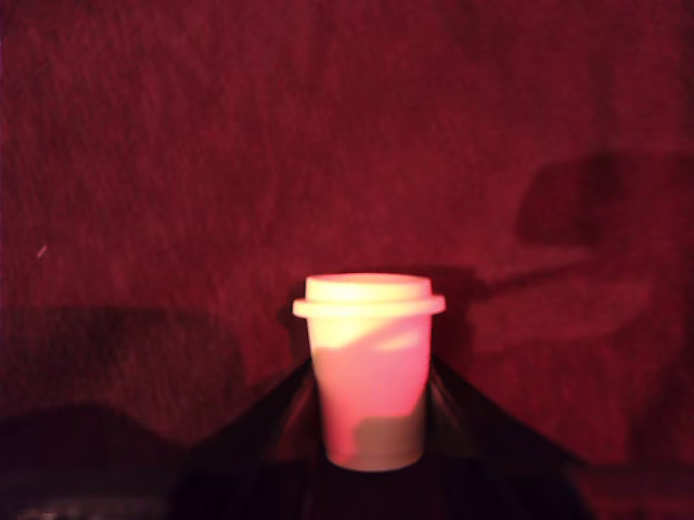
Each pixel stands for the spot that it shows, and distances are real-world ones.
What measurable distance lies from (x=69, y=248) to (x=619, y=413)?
156mm

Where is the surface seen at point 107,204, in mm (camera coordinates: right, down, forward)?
(-67, -17, 135)

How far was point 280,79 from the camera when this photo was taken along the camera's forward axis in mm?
144

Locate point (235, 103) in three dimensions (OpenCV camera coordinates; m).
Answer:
(-0.033, -0.047, 0.142)

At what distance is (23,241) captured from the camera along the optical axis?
0.434 ft

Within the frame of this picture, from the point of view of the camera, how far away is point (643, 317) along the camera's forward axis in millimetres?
140

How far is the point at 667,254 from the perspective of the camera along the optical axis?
144 millimetres

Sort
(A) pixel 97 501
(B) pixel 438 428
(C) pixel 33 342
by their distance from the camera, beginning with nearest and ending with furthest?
(A) pixel 97 501, (B) pixel 438 428, (C) pixel 33 342

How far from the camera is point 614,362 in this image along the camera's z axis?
13.7 centimetres

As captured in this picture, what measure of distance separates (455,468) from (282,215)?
0.079 metres

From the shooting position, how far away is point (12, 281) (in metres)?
0.130

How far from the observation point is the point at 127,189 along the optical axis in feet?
0.447

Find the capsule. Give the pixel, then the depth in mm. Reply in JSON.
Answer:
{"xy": [369, 367], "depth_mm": 104}

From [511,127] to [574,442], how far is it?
0.091 m

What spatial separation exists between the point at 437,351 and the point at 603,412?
4.8 centimetres

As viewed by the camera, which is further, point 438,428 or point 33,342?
point 33,342

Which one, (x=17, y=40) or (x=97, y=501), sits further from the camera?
(x=17, y=40)

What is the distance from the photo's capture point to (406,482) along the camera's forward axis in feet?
0.422
